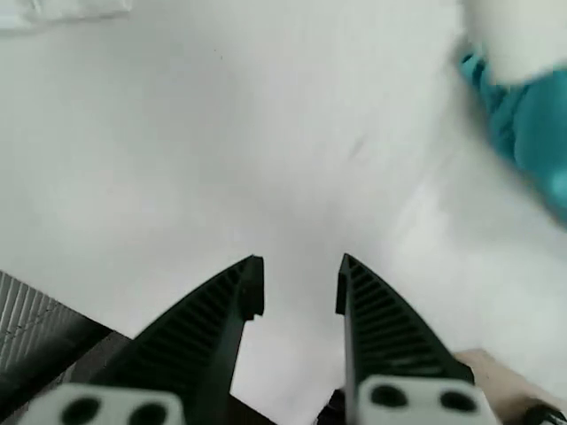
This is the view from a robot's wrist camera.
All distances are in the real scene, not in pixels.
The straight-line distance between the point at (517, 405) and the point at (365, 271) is one hundred sixty-four millimetres.
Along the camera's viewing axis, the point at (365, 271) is one hundred twenty-one millimetres out.
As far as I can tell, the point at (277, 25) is two hundred one millimetres from the camera.
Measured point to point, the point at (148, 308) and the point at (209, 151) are one hundred four millimetres apart.
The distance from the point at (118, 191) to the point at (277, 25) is one hundred twenty-eight millimetres.
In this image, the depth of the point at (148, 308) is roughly two hundred forty-four millimetres.
